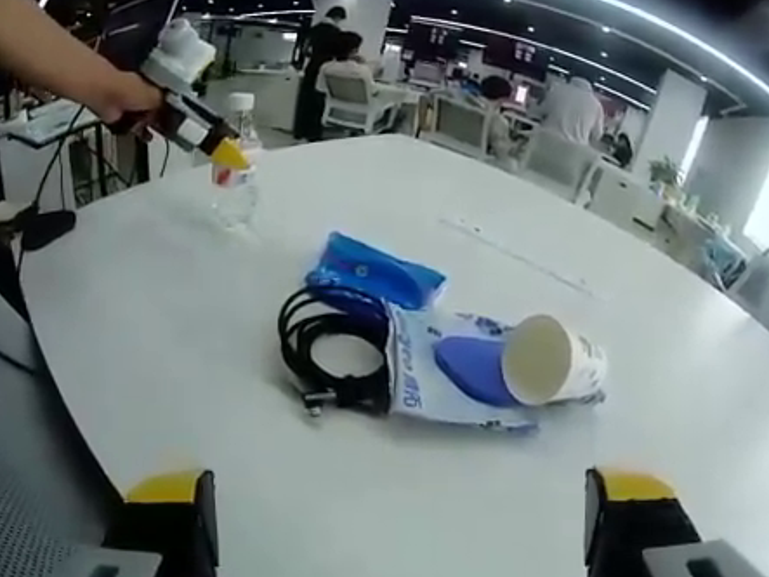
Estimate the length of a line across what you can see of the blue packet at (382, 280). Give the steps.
Physical size ≈ 12.7 cm
Opposite edges: (322, 257), (435, 301)
Size in pixels = sqrt((435 - 322)^2 + (301 - 257)^2) = 121 px
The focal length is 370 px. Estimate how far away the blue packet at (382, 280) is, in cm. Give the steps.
Distance from the camera = focal length * physical size / size in pixels = 370 * 12.7 / 121 = 38.8 cm
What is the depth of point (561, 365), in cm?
25.5
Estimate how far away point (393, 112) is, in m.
2.904
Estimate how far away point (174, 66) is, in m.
0.259
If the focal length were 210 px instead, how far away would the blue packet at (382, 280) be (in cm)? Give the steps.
Distance from the camera = focal length * physical size / size in pixels = 210 * 12.7 / 121 = 22.0 cm
